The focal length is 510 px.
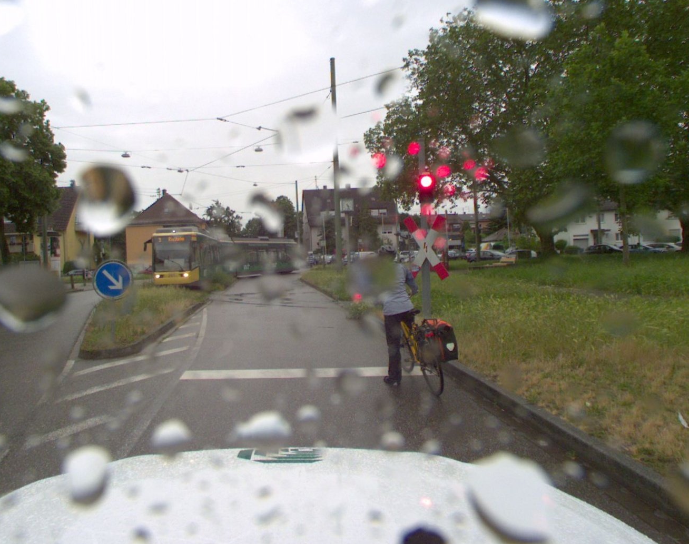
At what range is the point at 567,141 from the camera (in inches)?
911

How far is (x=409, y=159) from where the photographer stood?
1302 inches

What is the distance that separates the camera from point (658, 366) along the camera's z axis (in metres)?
6.22

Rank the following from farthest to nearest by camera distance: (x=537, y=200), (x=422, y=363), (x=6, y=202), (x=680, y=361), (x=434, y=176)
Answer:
1. (x=434, y=176)
2. (x=537, y=200)
3. (x=6, y=202)
4. (x=680, y=361)
5. (x=422, y=363)

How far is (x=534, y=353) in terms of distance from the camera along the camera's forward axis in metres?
6.96

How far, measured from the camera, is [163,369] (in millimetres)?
8520

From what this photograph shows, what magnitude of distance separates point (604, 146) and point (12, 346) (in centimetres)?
2146

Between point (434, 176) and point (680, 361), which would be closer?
point (680, 361)

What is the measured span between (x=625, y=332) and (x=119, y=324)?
8.70 m

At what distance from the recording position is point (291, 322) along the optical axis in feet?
37.8

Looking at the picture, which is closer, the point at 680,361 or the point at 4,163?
the point at 680,361

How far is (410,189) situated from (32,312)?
3258cm

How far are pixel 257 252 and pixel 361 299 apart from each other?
102 ft

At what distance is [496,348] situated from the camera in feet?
23.3

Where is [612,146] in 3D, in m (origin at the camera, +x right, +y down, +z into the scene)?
(10.55, -5.08, 22.31)

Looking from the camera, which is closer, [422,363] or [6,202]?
[422,363]

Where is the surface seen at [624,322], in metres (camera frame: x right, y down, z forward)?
(3.54, 0.62, 7.25)

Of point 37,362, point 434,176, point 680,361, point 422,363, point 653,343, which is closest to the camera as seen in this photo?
point 422,363

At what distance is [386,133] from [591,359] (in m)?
5.30

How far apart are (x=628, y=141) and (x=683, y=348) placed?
16.6 meters

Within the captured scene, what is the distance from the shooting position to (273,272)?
154 ft

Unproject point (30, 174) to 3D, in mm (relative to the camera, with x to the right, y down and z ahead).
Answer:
(-17306, -5251, 25626)

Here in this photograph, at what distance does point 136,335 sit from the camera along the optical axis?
8698 millimetres
